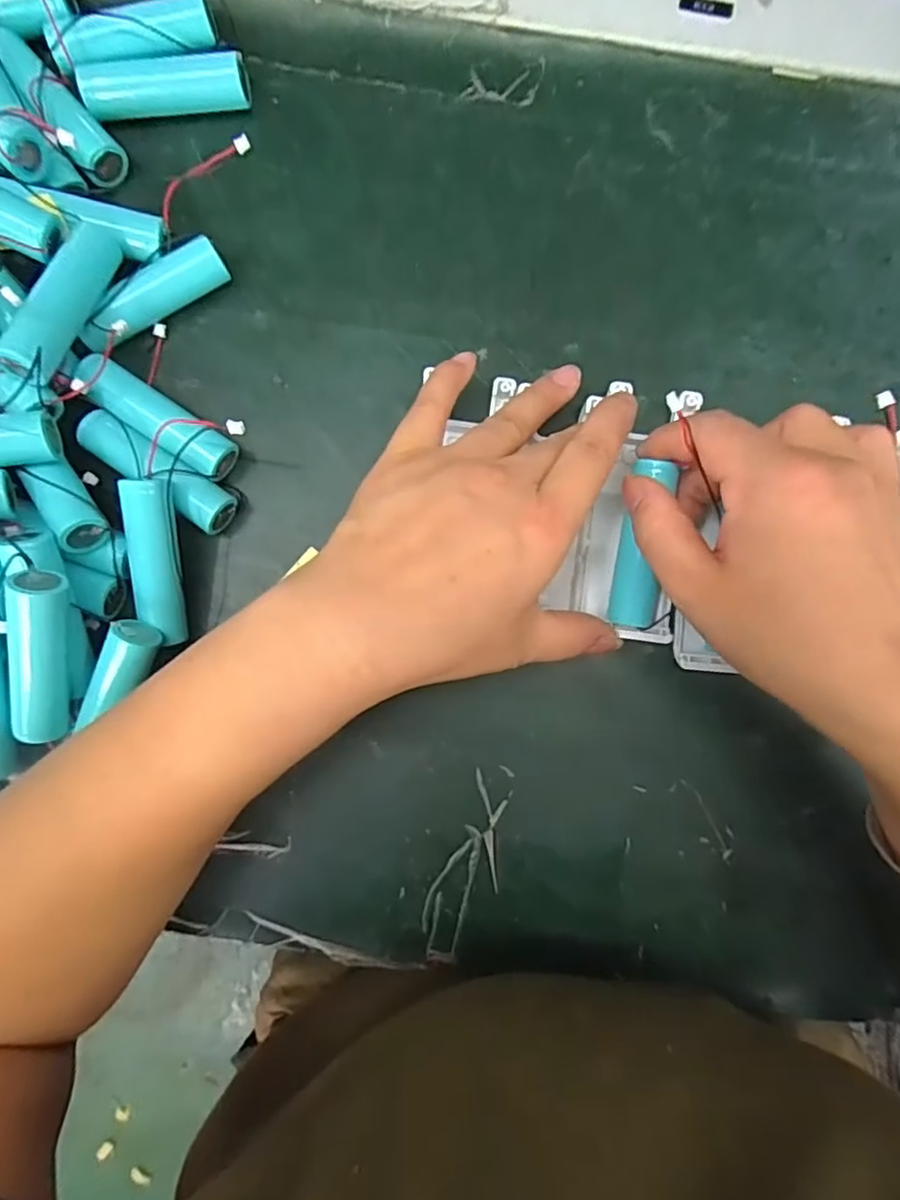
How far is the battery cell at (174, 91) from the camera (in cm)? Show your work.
Edges: (79, 96), (248, 79)
Physical size ≈ 7.1 cm
Size in the image = √((248 - 79)² + (96 - 79)²) = 170 px
Focal length ≈ 590 px
Distance from the camera = focal length · physical size / size in the image = 590 · 7.1 / 170 = 24.6 cm
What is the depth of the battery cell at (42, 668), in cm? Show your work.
Edges: (37, 570), (39, 744)
Physical size ≈ 6.3 cm
Size in the image = √((39 - 37)² + (744 - 570)²) = 174 px
Distance from the camera = focal length · physical size / size in the image = 590 · 6.3 / 174 = 21.4 cm
